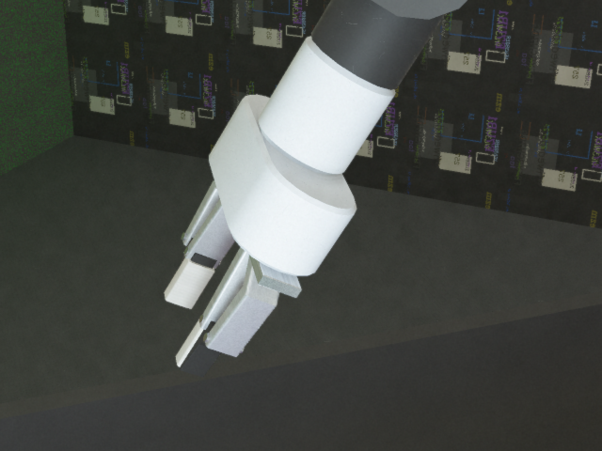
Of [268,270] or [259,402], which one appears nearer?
[268,270]

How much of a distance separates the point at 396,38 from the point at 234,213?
11.2cm

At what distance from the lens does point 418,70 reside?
3453 mm

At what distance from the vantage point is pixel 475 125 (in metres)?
3.450

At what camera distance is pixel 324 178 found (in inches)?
19.63

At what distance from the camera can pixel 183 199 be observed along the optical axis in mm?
3576

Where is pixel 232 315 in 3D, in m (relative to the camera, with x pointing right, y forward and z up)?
(-0.033, 0.496, -0.044)

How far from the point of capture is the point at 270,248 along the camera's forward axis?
479 millimetres

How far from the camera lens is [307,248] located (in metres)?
0.481

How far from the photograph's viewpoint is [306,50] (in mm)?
485

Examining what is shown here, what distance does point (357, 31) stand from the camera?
18.40 inches

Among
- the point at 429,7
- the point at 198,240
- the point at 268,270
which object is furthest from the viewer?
the point at 198,240

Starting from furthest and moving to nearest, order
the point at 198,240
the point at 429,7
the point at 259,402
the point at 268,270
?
1. the point at 259,402
2. the point at 198,240
3. the point at 268,270
4. the point at 429,7

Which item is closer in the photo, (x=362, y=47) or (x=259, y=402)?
(x=362, y=47)

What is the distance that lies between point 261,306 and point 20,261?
2770 millimetres

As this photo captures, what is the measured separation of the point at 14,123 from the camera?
3.761m

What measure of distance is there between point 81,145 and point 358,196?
1.166 m

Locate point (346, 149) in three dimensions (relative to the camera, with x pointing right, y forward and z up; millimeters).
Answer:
(22, 495, 37)

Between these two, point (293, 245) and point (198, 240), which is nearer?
point (293, 245)

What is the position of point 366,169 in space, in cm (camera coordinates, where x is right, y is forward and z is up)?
(23.5, 367.7, 20.1)

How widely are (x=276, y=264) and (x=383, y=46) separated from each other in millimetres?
113

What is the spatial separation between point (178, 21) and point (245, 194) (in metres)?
3.358

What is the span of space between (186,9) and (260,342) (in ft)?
4.895
